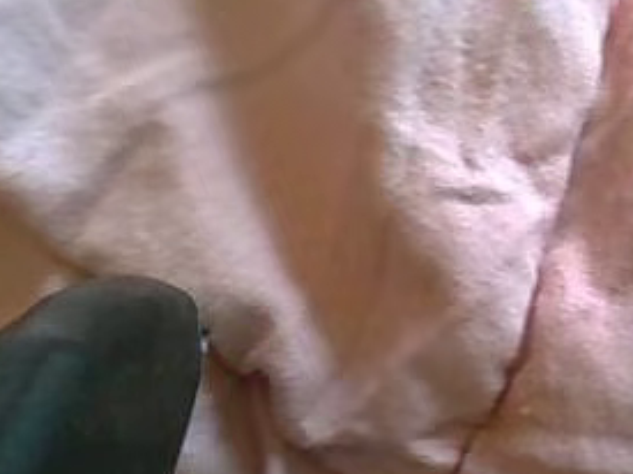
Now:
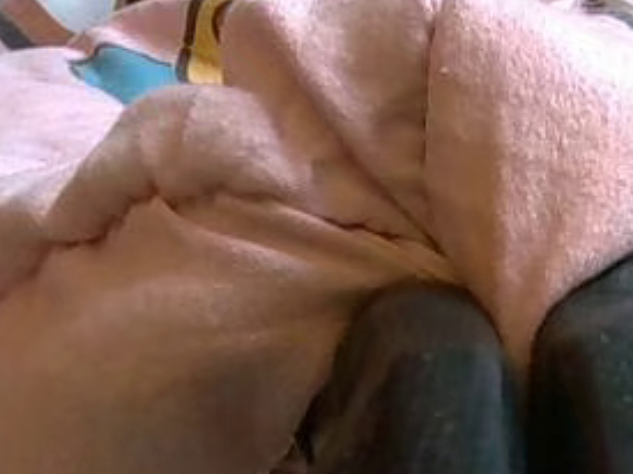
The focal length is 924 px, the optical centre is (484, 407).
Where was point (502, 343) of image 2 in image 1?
moved
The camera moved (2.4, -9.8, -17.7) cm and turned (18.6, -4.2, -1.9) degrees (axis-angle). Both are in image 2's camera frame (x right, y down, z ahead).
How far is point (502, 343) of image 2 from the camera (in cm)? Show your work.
Same point in image 1: it moved, so can't triangulate
Depth ≈ 7.3 cm
